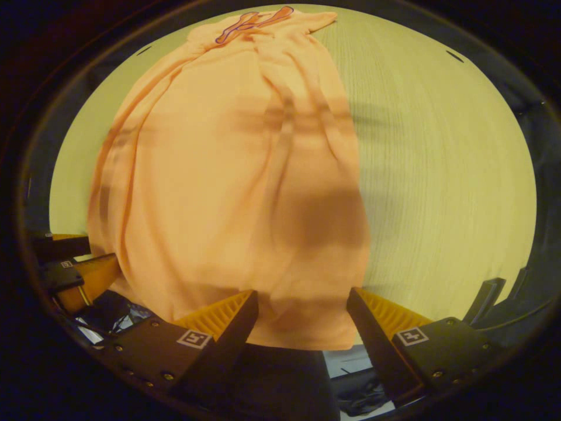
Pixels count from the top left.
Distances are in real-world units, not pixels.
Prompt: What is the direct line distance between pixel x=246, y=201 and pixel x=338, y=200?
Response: Looks like 2.5 inches.

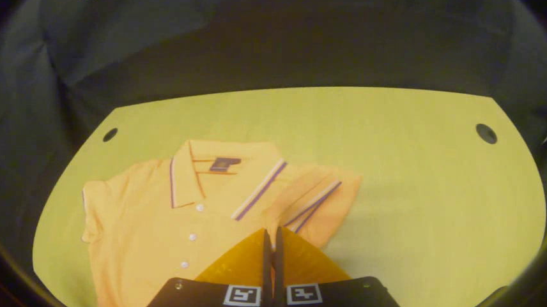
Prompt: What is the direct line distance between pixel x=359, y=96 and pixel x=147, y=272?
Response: Looks like 18.5 inches.

